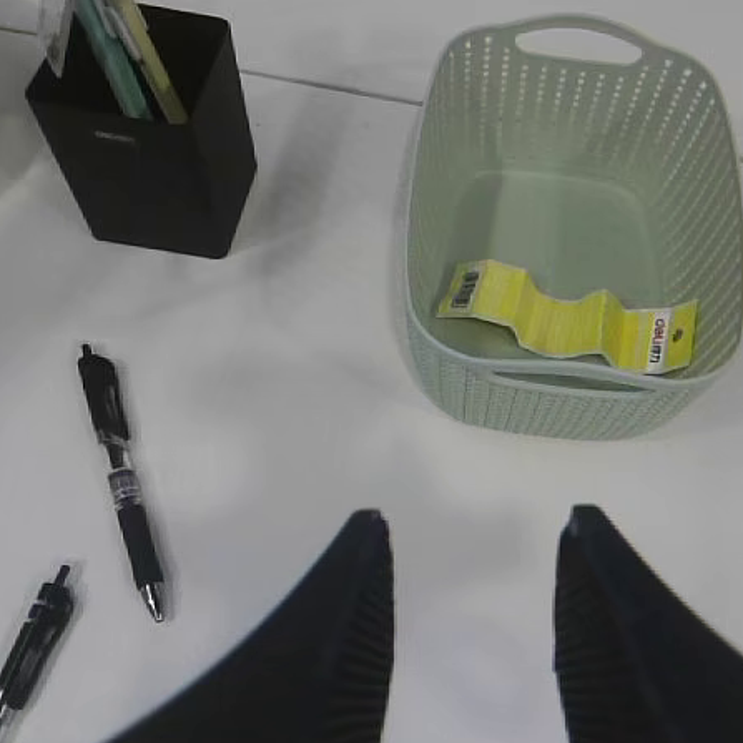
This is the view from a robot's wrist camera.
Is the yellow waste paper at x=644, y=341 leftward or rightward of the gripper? right
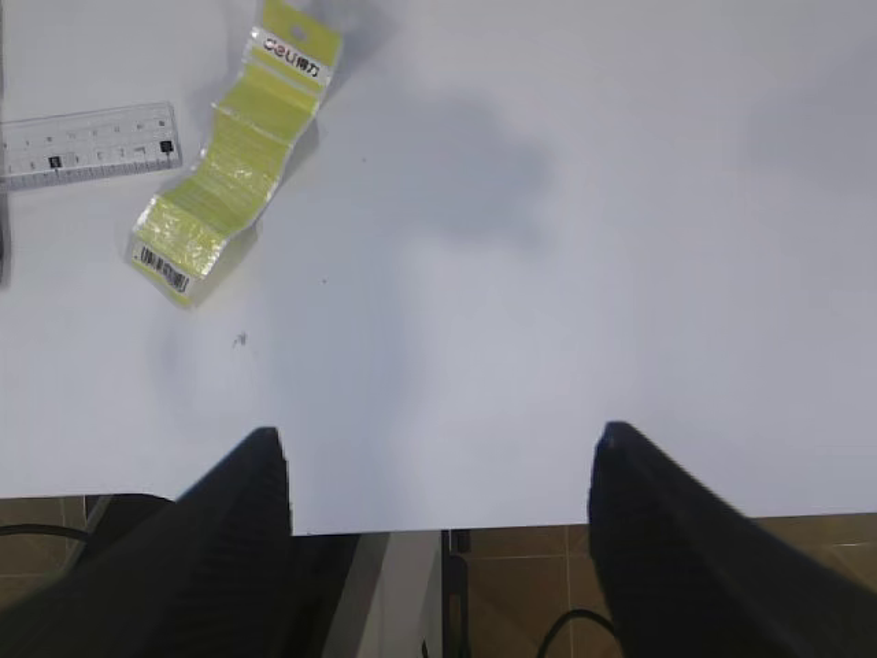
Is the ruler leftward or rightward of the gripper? left
